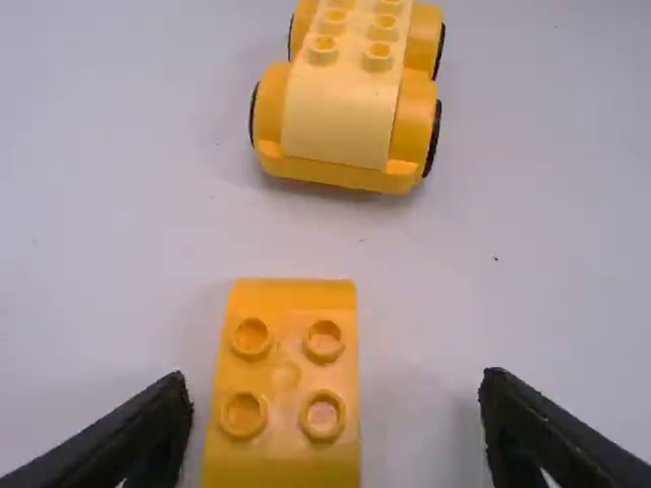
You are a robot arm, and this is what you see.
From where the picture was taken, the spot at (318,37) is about 12 cm away.
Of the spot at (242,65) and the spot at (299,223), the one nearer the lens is the spot at (299,223).
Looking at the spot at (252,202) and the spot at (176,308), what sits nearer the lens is the spot at (176,308).
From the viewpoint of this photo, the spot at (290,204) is 14 cm away.
